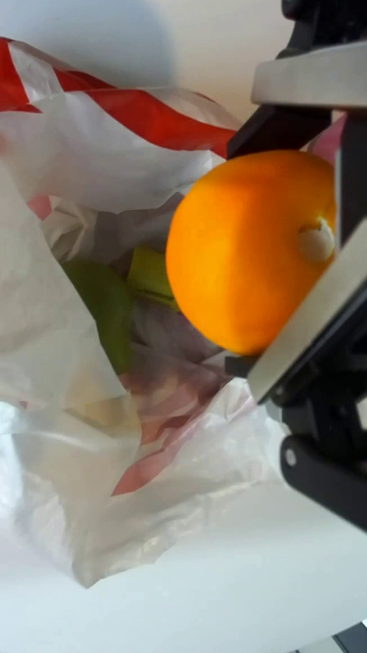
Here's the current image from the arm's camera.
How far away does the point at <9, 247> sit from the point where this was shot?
0.199 m
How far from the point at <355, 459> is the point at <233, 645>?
0.531 m
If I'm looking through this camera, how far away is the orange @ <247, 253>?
0.130 m
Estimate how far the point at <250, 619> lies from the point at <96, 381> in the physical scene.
0.413 m
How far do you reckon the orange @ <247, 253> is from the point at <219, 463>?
0.275 m
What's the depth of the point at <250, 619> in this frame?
0.488 m
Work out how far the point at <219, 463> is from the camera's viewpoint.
0.364 m
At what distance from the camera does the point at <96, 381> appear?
0.260 m
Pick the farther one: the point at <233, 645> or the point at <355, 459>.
The point at <233, 645>
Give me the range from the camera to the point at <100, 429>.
0.271 m
